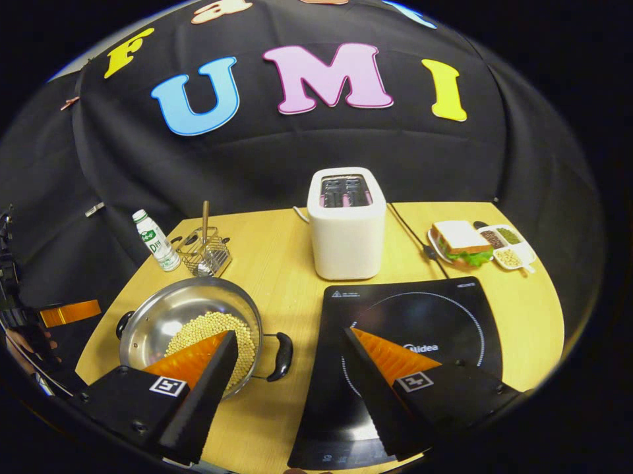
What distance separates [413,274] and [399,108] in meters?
0.60

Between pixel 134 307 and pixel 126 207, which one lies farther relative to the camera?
pixel 126 207

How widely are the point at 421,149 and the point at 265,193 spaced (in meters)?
0.62

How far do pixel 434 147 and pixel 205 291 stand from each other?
2.827ft

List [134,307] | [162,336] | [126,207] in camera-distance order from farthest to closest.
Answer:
[126,207], [134,307], [162,336]

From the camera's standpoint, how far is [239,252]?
519 mm

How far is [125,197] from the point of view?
0.62 m

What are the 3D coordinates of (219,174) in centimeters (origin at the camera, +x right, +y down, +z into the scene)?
(-35.3, -26.9, 70.4)

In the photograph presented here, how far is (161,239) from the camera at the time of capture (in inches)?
16.86

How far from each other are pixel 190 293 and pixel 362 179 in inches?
16.70

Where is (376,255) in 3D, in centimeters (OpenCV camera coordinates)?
(10.5, 3.6, 35.5)

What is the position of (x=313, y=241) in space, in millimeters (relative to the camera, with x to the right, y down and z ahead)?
(-5, 8, 367)

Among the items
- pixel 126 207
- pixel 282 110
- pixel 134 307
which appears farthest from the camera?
pixel 126 207

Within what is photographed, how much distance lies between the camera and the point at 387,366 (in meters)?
0.09

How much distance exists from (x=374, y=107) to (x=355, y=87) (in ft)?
0.33

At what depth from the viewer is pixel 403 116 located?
1.857 ft

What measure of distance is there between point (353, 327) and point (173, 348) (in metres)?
0.31

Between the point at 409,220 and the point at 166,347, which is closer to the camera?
the point at 166,347

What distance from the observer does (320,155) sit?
67.6 cm

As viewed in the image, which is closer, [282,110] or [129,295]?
[129,295]

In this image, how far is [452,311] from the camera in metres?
0.25

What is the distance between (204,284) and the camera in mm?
332

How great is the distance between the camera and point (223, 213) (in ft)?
2.63
